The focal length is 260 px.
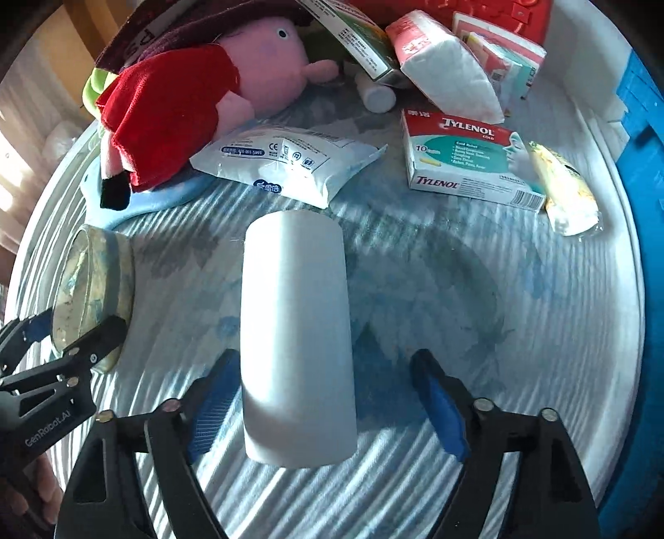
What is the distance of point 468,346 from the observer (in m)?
0.126

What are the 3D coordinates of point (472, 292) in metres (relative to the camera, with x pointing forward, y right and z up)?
(0.135, 0.086, -0.006)

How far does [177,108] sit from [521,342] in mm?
258

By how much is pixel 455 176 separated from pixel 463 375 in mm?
118

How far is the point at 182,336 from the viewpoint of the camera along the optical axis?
0.143m

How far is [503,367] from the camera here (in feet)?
0.389

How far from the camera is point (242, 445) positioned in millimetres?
119

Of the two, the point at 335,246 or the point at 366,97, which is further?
the point at 366,97

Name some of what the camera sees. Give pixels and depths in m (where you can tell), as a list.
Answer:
- Tylenol box (465,162): 0.134 m
- small yellow sachet (565,191)
- blue crate (643,207)
- white roll (296,332): 0.097 m
- white packet (286,162): 0.133 m

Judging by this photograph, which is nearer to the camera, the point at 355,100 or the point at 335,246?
the point at 335,246

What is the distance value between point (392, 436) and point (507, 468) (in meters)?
0.086

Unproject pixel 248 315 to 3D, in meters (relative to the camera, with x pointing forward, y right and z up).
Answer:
(0.105, -0.033, -0.014)

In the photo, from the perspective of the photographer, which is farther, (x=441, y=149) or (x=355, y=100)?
(x=355, y=100)

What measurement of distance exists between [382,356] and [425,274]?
0.054m

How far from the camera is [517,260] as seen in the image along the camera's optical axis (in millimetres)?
138

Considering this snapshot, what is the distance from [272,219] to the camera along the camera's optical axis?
11.0 cm

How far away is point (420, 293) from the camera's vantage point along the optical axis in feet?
0.455

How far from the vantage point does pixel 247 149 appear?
136mm
